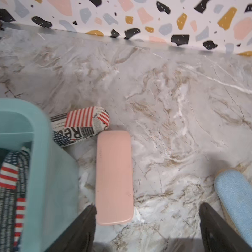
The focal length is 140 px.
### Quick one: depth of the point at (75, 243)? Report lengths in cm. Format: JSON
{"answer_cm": 7}

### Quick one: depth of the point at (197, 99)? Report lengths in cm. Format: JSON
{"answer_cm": 35}

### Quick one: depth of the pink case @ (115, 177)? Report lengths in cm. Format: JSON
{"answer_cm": 27}

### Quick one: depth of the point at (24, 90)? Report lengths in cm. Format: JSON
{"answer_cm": 37}

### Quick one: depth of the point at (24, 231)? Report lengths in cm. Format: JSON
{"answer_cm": 12}

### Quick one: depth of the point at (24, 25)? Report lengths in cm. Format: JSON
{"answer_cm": 44}

